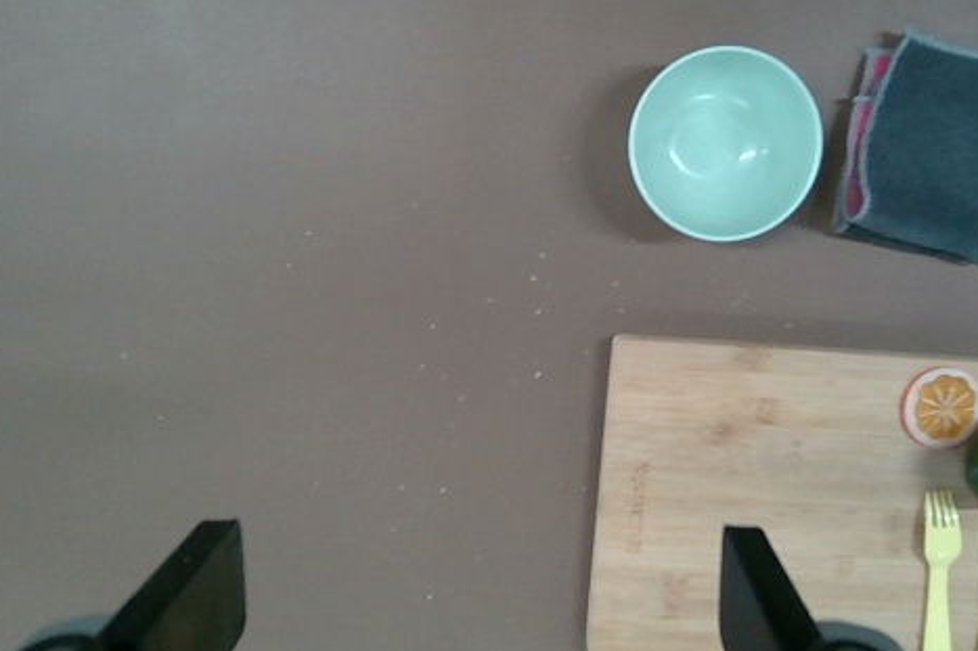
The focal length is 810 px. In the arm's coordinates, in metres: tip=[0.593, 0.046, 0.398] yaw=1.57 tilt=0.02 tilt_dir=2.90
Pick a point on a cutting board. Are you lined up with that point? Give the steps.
Cutting board: at (782, 440)
Going straight down, the gripper lands at: (519, 280)
Offset right in the picture: about 0.181 m
Offset up in the picture: about -0.113 m
Picture right, in the arm's axes = (cos(yaw), sin(yaw)) = (cos(1.57), sin(1.57)) = (0.001, 1.000)
Picture up, in the arm's axes = (-sin(yaw), cos(yaw)) = (-1.000, 0.001)
Move = offset right * picture right + offset up * picture up = 0.181 * (0.001, 1.000) + (-0.113) * (-1.000, 0.001) = (0.113, 0.181) m
Goal = tip + move = (0.593, 0.046) + (0.113, 0.181) = (0.706, 0.227) m
Distance to move = sqrt(0.113^2 + 0.181^2) = 0.213 m
Lined up (within 0.02 m)? 0.213 >= 0.02, so no
